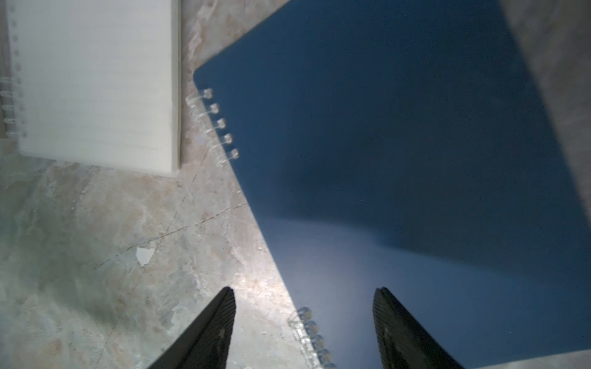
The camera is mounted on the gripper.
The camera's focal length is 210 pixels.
Prompt: Should the camera swing right or left to bring the dark blue notebook near (x=401, y=169) toward the centre of the view?
Response: Right.

Prompt: If detections are sorted by top-left-origin y in descending order, which comes first, the dark blue notebook near (x=401, y=169) or the cream notebook near (x=95, y=57)?
Response: The dark blue notebook.

Prompt: To make more packing room between the gripper and the dark blue notebook near (x=401, y=169), which direction should the dark blue notebook near (x=401, y=169) be pushed, as seen from the camera, right or left?
Response: Right.

Prompt: To move the cream notebook near (x=95, y=57) toward the middle of the image, do I slide it right or left?
Response: Right.

